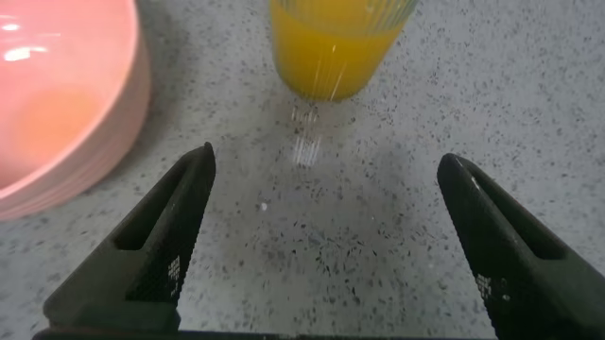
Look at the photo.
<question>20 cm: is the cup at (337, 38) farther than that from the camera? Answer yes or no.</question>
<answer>No</answer>
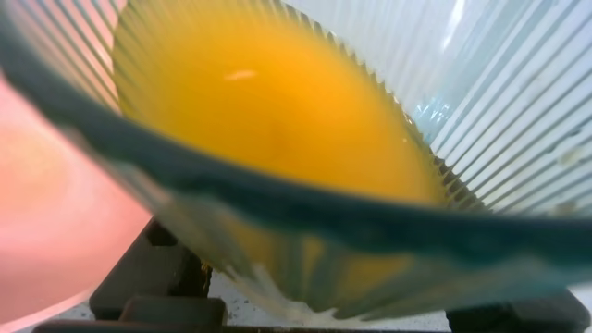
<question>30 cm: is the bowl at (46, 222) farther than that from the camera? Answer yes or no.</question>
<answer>No</answer>
